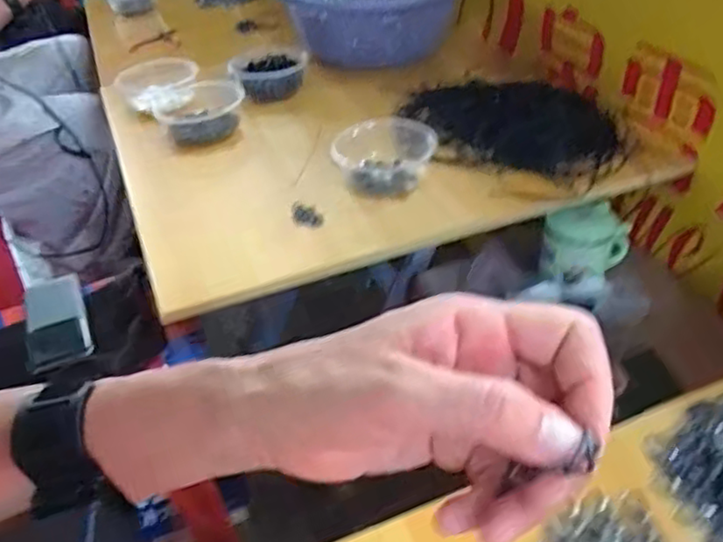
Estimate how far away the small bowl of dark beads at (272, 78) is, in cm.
94.7
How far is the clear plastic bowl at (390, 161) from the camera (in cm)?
74.1
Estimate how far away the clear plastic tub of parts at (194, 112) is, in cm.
87.9
